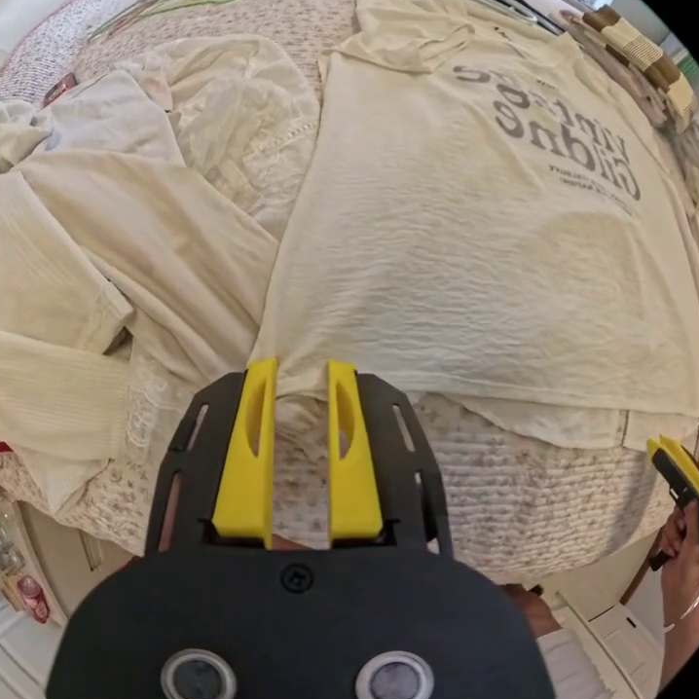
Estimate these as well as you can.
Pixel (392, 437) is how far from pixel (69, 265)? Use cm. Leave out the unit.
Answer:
19.6
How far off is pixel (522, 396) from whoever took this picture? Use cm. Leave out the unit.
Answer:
21.5
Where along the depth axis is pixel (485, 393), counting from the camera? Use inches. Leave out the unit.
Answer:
8.3
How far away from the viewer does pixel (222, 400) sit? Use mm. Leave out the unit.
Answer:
90
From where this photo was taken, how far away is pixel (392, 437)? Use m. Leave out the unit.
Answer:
0.086
